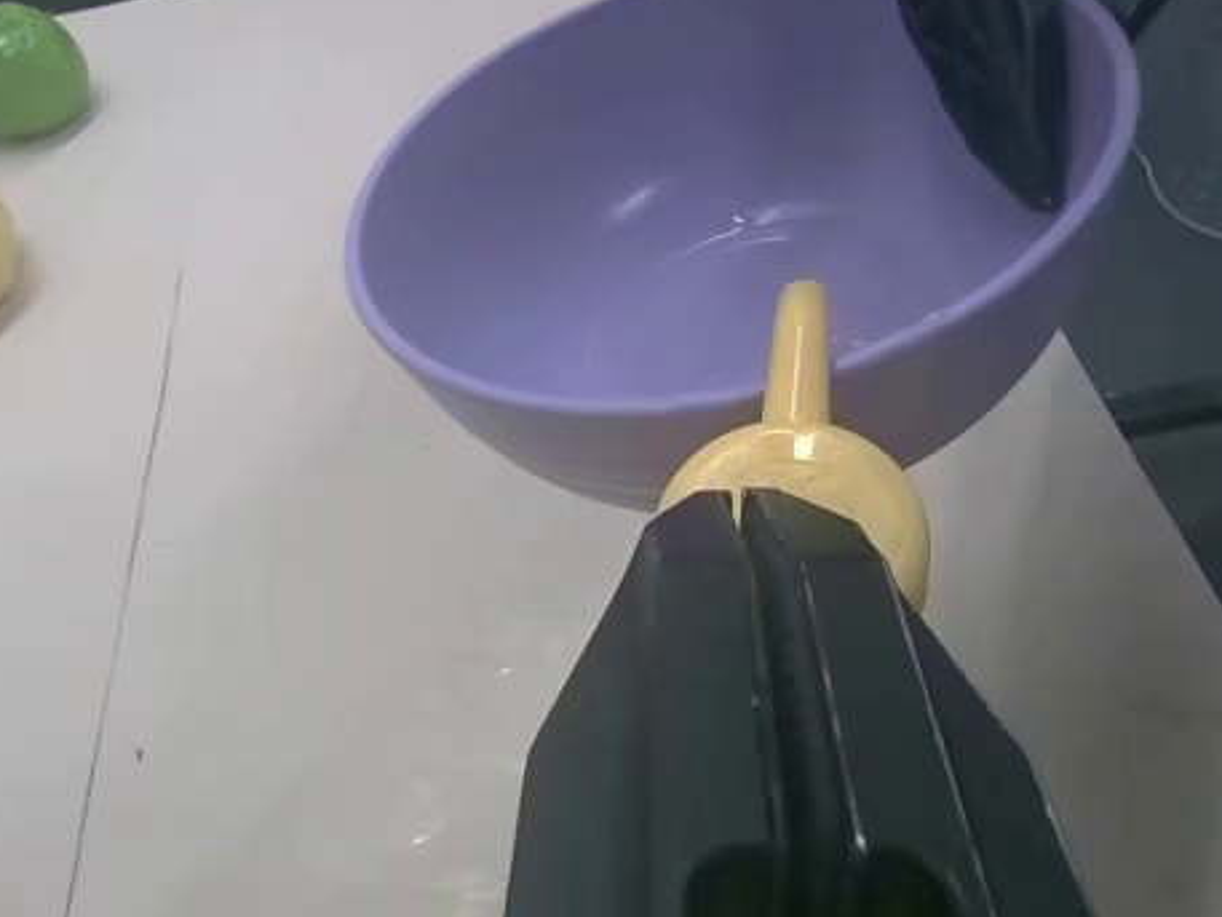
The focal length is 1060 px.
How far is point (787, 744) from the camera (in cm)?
6.6
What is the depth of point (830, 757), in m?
0.062
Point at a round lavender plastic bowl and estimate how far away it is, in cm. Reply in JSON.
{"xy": [578, 239], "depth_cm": 24.6}
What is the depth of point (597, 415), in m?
0.151
